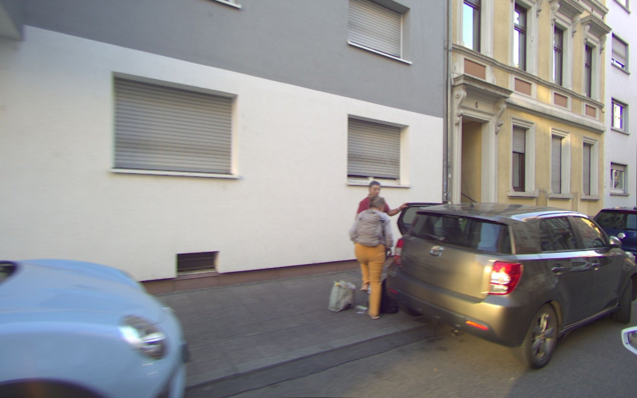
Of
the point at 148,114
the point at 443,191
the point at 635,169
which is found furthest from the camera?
the point at 635,169

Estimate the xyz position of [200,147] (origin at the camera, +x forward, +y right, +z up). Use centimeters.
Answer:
(536, -197, 85)

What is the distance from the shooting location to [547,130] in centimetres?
1125

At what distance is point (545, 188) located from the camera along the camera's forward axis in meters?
11.3

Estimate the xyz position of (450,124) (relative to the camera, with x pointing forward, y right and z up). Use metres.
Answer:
(8.49, 3.36, 1.92)

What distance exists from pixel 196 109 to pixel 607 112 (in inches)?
669

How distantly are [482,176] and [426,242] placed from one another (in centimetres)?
692

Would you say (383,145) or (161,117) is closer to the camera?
(161,117)

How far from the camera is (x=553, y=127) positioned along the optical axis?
37.6 ft

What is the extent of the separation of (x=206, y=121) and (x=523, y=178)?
10068 mm

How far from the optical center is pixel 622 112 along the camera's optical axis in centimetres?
1522

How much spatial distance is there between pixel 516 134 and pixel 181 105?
10.2 m

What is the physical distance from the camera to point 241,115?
5.46 metres

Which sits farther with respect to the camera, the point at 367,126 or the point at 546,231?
the point at 367,126

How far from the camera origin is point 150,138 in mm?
4979

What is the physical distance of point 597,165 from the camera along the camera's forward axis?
13556mm

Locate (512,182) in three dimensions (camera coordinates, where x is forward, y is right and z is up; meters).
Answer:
(11.10, 6.49, 0.61)

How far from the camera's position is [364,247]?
421cm

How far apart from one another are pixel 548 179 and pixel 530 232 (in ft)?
34.0

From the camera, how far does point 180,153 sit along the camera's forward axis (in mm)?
5219

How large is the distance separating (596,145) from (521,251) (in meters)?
14.4

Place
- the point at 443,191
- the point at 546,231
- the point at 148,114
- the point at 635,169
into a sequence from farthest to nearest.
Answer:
the point at 635,169
the point at 443,191
the point at 148,114
the point at 546,231
